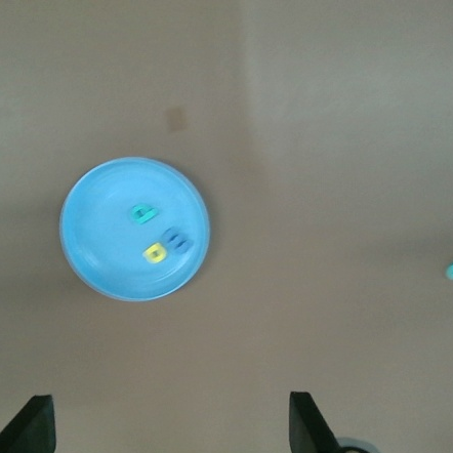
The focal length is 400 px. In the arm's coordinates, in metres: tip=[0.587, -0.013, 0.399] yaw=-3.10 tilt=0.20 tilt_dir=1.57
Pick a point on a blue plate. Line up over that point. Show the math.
Blue plate: at (97, 220)
Where the gripper would land: (193, 213)
Gap right in the image ≈ -0.132 m
Gap up in the image ≈ -0.008 m
Image right, in the arm's axes = (cos(yaw), sin(yaw)) = (cos(-3.10), sin(-3.10)) = (-0.999, -0.042)
Image up, in the arm's axes = (-sin(yaw), cos(yaw)) = (0.042, -0.999)
Move = gap right × image right + gap up × image up = -0.132 × (-0.999, -0.042) + (-0.008) × (0.042, -0.999) = (0.132, 0.014) m
Target = tip + move = (0.587, -0.013) + (0.132, 0.014) = (0.719, 0.001) m
Length of the move = √(0.132² + 0.014²) = 0.133 m
Lined up before the move (within 0.02 m)? 0.133 ≥ 0.02, so no
